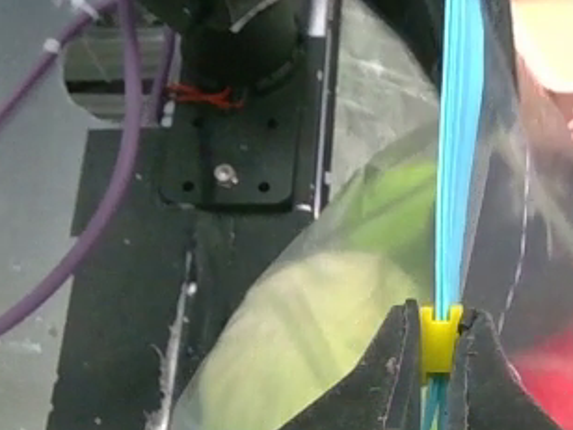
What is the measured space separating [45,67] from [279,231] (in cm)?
17.4

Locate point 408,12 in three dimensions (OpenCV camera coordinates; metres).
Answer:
(0.026, -0.043, 0.171)

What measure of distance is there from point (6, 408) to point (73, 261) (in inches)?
3.02

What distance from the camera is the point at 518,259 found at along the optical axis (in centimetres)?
17.6

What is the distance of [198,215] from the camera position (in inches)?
17.75

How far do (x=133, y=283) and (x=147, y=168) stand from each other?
67 millimetres

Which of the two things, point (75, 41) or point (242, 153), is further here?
point (75, 41)

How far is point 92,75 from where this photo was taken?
49.6cm

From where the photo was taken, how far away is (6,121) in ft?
1.621

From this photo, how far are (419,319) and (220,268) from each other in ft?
1.005

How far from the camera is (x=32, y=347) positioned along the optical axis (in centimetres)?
43.2

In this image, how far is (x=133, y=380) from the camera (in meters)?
0.415

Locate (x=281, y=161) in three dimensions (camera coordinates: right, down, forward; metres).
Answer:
(0.000, -0.029, 0.451)

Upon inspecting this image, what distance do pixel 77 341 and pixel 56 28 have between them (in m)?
0.196

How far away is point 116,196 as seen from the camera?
416mm

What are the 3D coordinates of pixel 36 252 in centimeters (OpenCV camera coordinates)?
(-12.5, 1.9, 45.5)

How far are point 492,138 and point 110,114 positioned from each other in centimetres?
35.1

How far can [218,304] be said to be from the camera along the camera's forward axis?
0.428 metres

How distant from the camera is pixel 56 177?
1.554 ft
